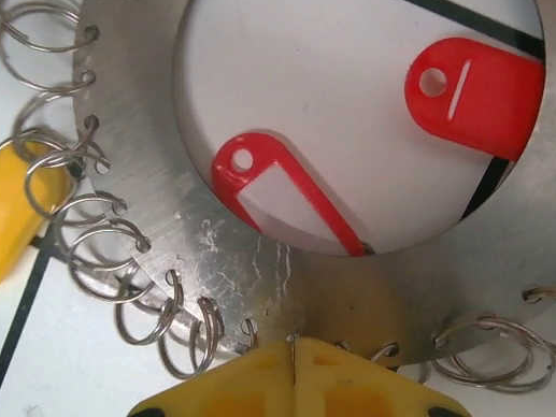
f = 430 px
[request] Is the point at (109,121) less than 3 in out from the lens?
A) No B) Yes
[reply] A
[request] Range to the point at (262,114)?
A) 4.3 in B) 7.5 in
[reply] A
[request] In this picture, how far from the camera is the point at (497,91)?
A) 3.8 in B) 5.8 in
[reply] A
